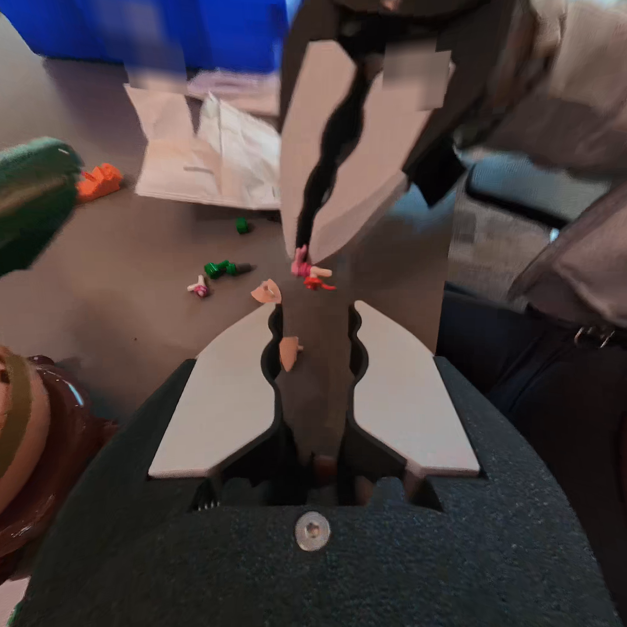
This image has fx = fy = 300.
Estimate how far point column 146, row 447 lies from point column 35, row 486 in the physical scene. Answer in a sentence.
Between point column 35, row 486 and point column 146, row 447, the distance is 9 centimetres.
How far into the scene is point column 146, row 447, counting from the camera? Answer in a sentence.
Seen from the camera, point column 146, row 447 lies at a depth of 7 centimetres.
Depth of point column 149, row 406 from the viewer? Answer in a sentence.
Point column 149, row 406 lies at roughly 8 centimetres from the camera.
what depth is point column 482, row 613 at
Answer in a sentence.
Point column 482, row 613 sits 4 centimetres from the camera.
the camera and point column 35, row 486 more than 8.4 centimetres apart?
yes
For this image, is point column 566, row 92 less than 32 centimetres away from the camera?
yes
